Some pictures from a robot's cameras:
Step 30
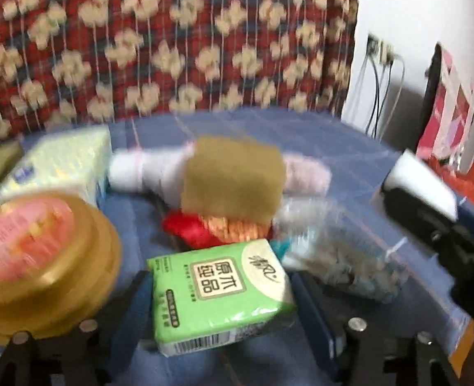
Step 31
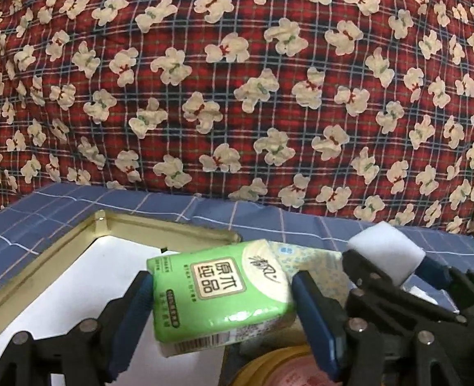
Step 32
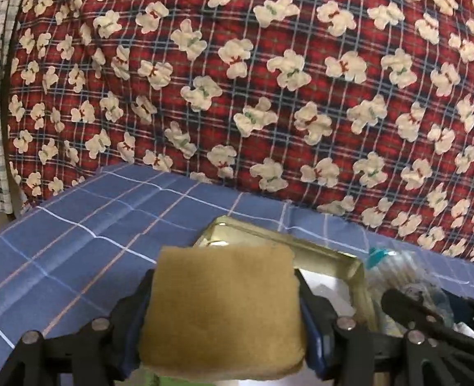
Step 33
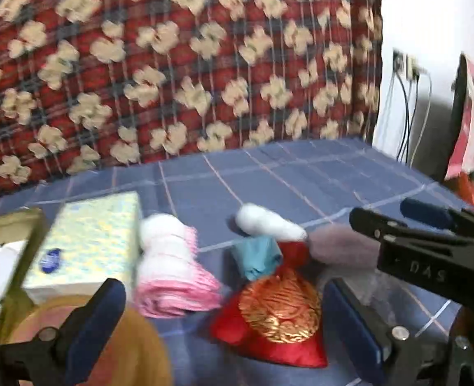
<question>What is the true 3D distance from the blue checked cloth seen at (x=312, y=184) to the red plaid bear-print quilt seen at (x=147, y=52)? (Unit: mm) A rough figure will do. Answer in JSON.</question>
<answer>{"result_mm": 364}</answer>
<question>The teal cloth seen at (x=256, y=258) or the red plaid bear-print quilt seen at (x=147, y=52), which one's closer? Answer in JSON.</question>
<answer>{"result": "teal cloth"}</answer>
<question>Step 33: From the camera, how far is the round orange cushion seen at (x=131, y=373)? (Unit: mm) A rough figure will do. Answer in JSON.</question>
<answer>{"result_mm": 93}</answer>
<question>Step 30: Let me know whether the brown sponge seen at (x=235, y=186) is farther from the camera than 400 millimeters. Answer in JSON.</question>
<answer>{"result": false}</answer>
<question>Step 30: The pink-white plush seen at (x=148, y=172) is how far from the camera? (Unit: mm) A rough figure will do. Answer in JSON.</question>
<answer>{"result_mm": 215}</answer>
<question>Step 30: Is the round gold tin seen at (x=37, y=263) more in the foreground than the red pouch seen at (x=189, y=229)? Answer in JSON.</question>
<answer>{"result": true}</answer>
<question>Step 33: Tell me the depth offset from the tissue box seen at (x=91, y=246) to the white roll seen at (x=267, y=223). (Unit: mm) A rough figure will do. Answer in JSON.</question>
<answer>{"result_mm": 80}</answer>
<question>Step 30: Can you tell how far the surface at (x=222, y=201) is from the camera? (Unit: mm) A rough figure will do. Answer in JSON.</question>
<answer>{"result_mm": 162}</answer>
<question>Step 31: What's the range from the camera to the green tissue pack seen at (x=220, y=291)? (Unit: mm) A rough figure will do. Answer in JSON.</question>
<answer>{"result_mm": 104}</answer>
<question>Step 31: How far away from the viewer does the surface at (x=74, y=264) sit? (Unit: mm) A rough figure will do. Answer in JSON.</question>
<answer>{"result_mm": 241}</answer>
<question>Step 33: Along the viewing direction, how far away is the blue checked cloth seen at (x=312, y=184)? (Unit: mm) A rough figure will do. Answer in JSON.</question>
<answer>{"result_mm": 395}</answer>
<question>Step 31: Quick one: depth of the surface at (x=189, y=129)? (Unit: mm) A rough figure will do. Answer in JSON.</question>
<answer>{"result_mm": 442}</answer>
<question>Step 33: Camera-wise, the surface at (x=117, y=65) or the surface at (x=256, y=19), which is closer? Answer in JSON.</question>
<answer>{"result": "surface at (x=117, y=65)"}</answer>
